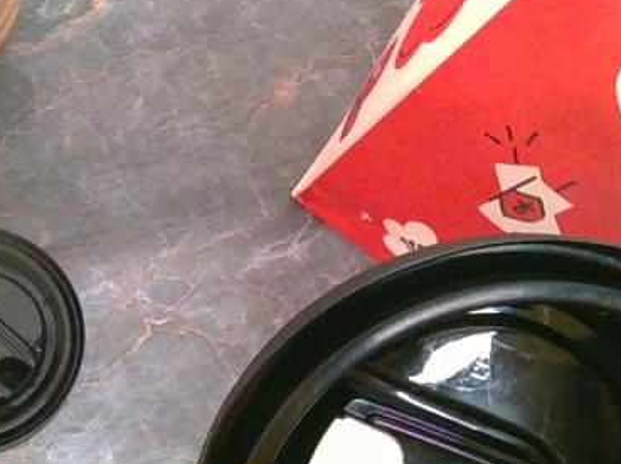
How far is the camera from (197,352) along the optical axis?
326 mm

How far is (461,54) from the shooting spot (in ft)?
0.742

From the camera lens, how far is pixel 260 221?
0.357 m

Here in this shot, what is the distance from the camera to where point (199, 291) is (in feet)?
1.099

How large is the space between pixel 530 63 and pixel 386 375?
0.465 ft

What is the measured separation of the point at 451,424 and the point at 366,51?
333mm

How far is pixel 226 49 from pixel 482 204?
0.182m

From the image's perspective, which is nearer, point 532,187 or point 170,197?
point 532,187

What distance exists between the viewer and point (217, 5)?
385 mm

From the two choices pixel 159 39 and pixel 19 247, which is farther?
pixel 159 39

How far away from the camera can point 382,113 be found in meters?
0.273

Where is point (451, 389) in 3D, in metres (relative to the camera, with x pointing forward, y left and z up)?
(0.104, -0.022, -0.024)

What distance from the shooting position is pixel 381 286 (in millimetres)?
88

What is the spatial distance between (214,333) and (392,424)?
23.9 cm

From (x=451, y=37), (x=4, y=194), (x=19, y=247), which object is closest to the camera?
(x=451, y=37)

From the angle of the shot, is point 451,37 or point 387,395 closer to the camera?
point 387,395

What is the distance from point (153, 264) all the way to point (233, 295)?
0.044 meters

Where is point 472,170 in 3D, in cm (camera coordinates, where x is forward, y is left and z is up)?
(26.0, -5.9, 2.2)

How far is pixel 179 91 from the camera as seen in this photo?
36.2cm

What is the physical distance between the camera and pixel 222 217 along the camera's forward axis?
0.350 meters

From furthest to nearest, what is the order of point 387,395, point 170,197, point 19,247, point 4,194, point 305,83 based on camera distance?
point 305,83 → point 170,197 → point 4,194 → point 19,247 → point 387,395

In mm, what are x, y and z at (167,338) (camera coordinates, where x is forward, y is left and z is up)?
(323, 71, -53)
